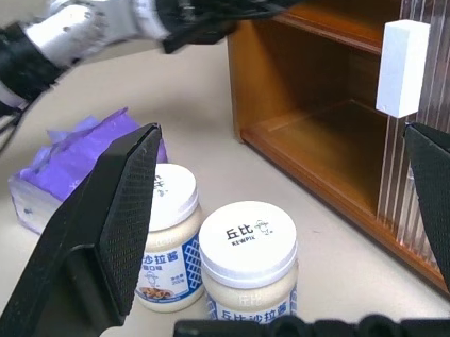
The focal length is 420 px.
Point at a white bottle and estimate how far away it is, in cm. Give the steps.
Pixel: (248, 238)
Opposite edges: (202, 264), (296, 260)
Size in pixels = √((296 - 202)² + (264 - 260)²) = 94 px
True size ≈ 5.1 cm
Depth = focal length × true size / size in pixels = 420 × 5.1 / 94 = 22.8 cm
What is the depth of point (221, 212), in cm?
25.2
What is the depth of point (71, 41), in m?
0.341
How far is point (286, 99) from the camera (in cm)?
48.4
